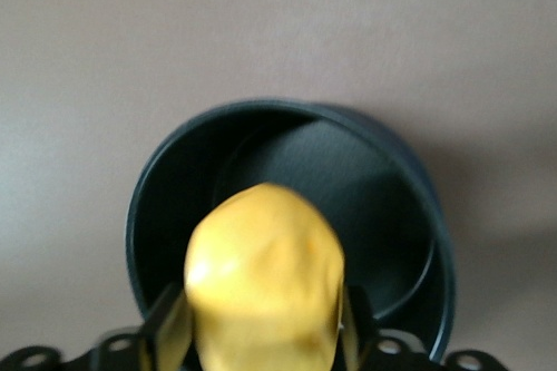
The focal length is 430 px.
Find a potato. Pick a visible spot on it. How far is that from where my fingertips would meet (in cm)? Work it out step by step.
Where the fingertips would meet: at (268, 305), depth ≈ 16.4 cm
Potato: at (265, 294), depth ≈ 13.6 cm
Ahead = object depth - fingertip depth = 13.6 - 16.4 = -2.8 cm
Right of the fingertips ≈ 0.1 cm
Down from the fingertips ≈ -1.4 cm
Total distance = √(ahead² + right² + down²) = √((-2.8)² + 0.1² + (-1.4)²) = 3.1 cm
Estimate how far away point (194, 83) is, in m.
0.305
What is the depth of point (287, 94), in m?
0.283
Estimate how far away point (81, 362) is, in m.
0.115
